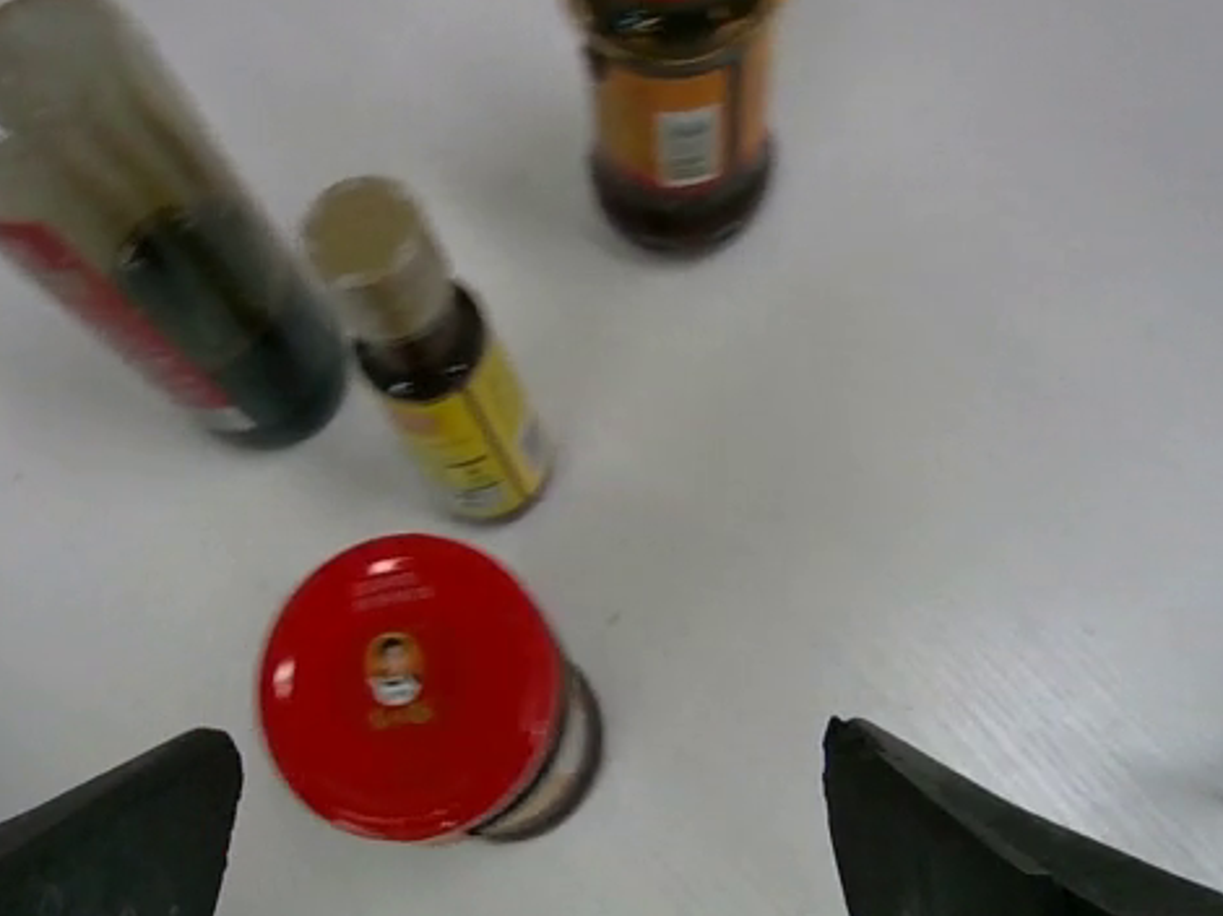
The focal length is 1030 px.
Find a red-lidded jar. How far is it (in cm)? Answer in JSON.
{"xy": [430, 716], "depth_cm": 21.1}
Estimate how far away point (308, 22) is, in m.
0.420
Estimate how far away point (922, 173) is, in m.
0.372
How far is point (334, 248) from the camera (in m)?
0.221
